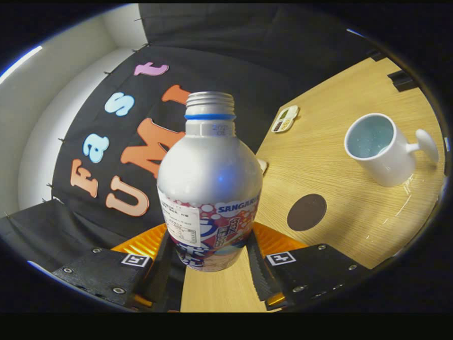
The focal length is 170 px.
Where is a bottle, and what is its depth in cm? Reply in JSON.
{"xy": [208, 178], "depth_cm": 7.8}
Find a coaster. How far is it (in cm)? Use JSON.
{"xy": [306, 212], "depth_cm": 21.1}
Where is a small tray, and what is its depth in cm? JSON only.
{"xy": [285, 118], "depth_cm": 47.5}
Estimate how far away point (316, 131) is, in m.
0.28
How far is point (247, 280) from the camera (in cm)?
22.7
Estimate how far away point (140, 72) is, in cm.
71.8
